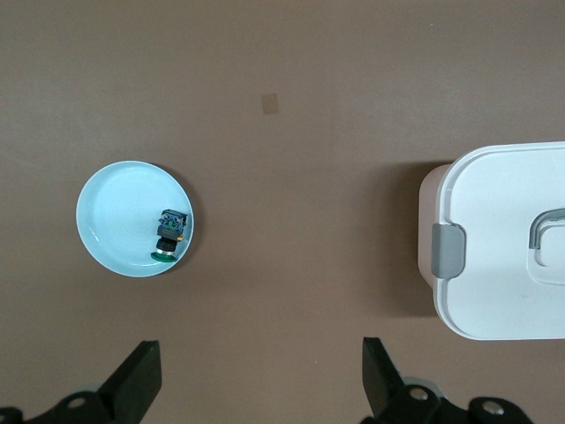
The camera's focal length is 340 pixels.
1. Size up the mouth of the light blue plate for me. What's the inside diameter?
Around 17.3 cm
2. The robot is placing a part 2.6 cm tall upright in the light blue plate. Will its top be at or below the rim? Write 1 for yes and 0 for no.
0
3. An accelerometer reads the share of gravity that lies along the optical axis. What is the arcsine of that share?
Around 82 degrees
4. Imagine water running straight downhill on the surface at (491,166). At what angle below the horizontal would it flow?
Around 2 degrees
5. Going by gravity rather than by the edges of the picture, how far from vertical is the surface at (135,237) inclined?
Around 89 degrees
